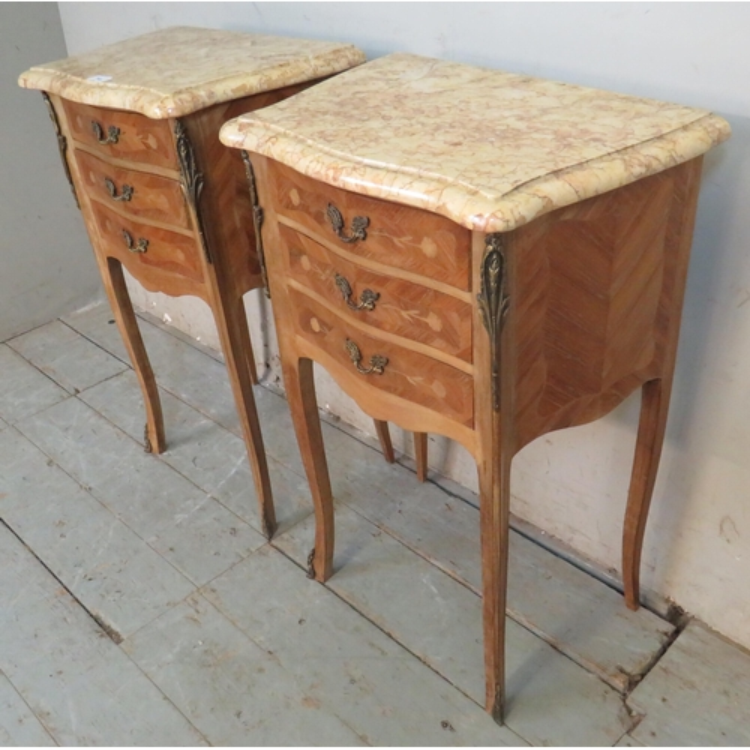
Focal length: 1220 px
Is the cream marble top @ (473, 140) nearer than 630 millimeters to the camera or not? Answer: no
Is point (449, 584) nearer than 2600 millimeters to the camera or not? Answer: yes
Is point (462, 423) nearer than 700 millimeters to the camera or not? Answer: no
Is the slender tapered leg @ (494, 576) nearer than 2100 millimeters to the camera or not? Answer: yes
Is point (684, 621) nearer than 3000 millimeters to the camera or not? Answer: yes
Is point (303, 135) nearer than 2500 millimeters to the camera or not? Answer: yes
